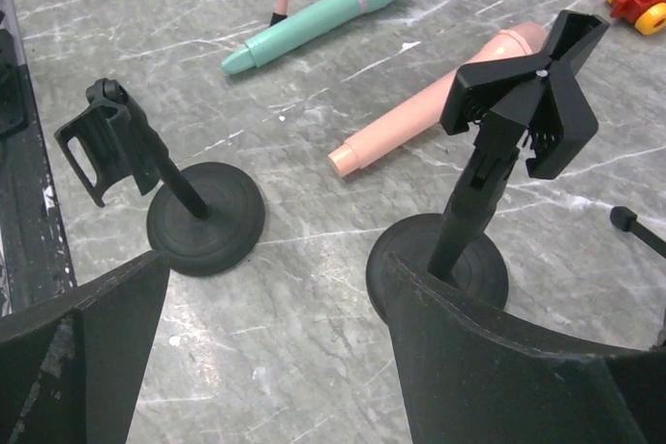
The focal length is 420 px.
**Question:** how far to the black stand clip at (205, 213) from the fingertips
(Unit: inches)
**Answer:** 9.9 inches

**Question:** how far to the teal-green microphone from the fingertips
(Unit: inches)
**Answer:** 16.3 inches

